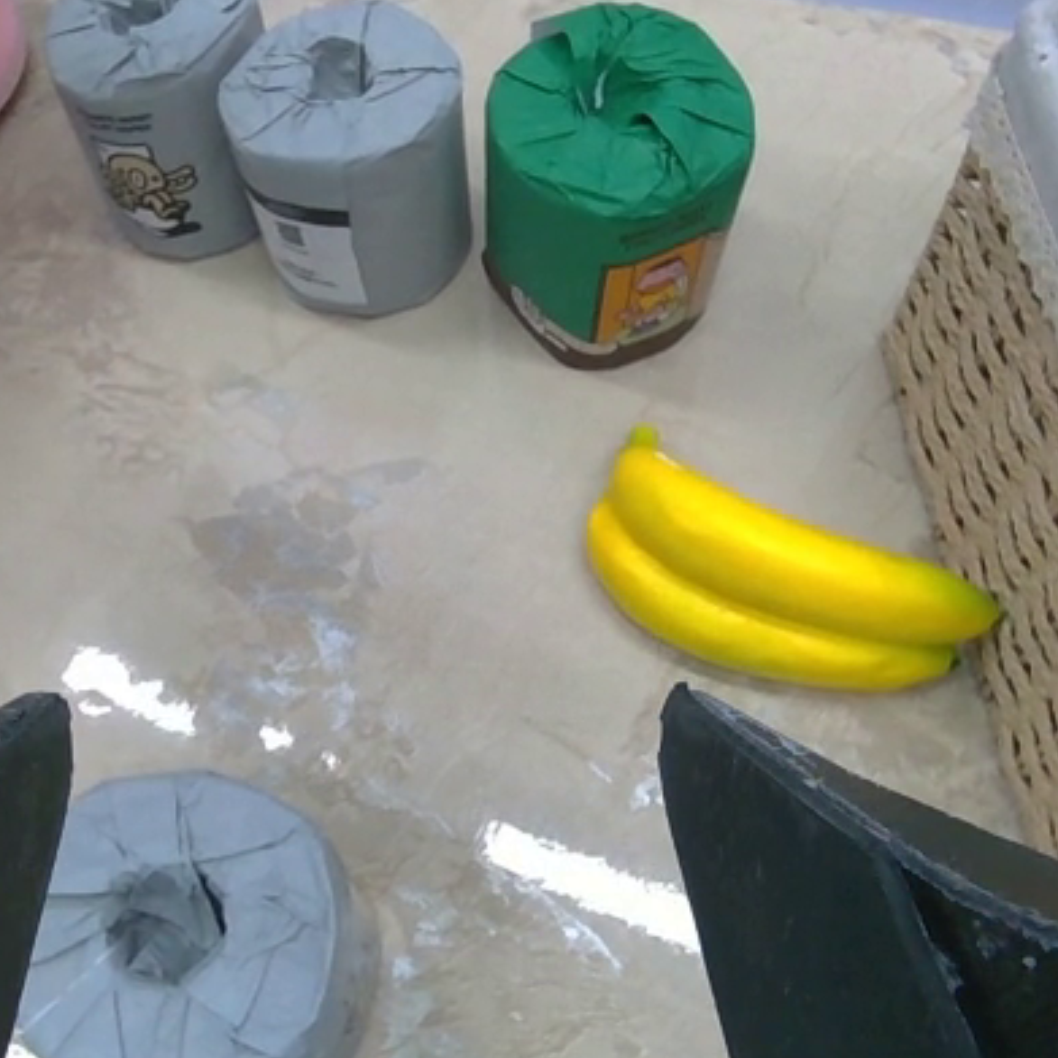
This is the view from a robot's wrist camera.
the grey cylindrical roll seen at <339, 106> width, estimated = 10.0 centimetres
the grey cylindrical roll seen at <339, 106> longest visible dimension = 14.2 centimetres
